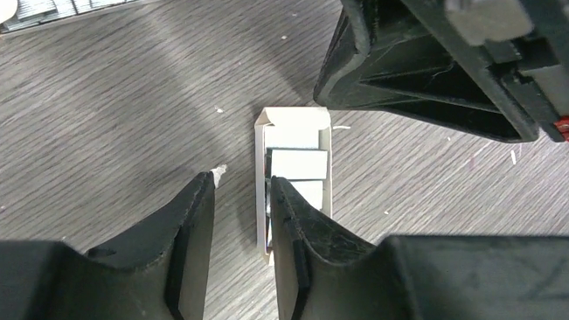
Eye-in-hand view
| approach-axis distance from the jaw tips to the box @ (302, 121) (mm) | 23 |
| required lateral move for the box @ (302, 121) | right |
